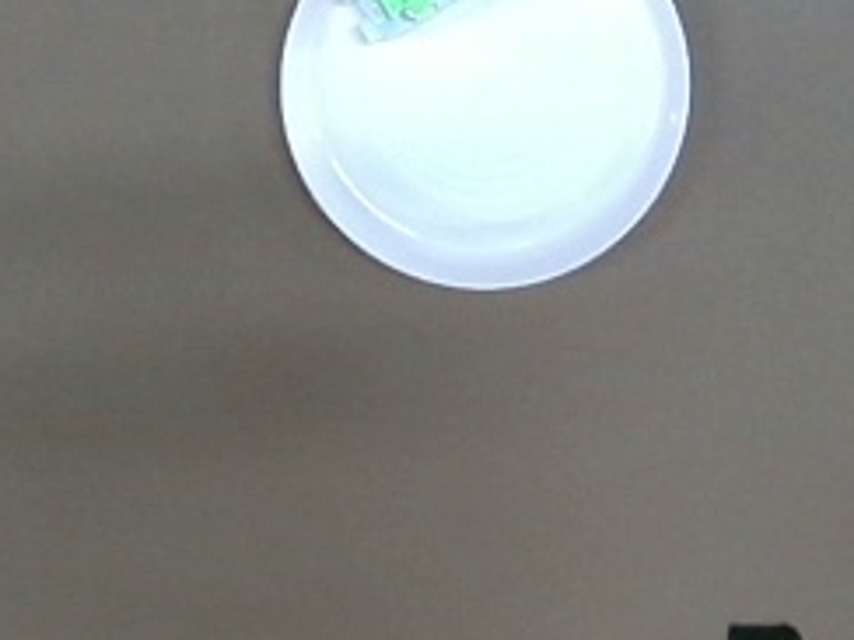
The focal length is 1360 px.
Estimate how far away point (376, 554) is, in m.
0.662
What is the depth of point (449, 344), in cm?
64.6
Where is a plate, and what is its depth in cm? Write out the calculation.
Position in the image: (484, 148)
Endpoints: (281, 85), (687, 85)
Apparent size = 687 - 281 = 406 px
Real size ~ 18.4 cm
Depth = focal length * real size / apparent size = 1360 * 18.4 / 406 = 61.6 cm
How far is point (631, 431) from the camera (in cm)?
64.7
